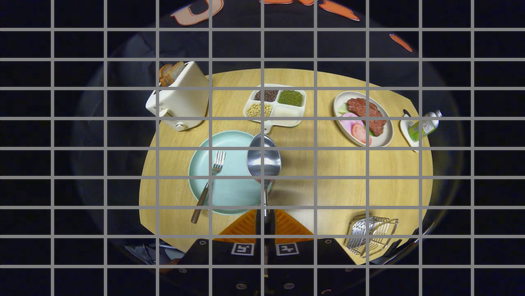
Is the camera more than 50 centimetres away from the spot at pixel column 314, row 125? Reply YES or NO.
NO.

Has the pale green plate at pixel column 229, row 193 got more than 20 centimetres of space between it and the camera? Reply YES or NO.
YES.

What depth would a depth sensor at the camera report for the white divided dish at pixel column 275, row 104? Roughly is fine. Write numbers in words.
Thirty-four centimetres.

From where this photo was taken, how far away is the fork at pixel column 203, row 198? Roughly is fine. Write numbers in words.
Twenty-five centimetres.

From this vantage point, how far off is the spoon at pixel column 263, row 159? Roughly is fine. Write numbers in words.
Fifteen centimetres.

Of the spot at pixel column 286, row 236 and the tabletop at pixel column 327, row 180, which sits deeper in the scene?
The tabletop at pixel column 327, row 180.

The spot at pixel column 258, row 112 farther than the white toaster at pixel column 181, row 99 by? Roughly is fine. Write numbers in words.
Nine centimetres.

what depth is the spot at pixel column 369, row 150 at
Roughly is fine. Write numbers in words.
Twenty-seven centimetres.

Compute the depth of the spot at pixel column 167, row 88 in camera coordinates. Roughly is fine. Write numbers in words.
Twenty-two centimetres.

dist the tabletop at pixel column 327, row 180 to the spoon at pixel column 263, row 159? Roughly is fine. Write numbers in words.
Nineteen centimetres.

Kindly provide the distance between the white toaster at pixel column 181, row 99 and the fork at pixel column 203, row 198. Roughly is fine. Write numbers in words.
Twenty-seven centimetres.

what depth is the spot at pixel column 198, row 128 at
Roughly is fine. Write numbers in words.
Thirty-seven centimetres.

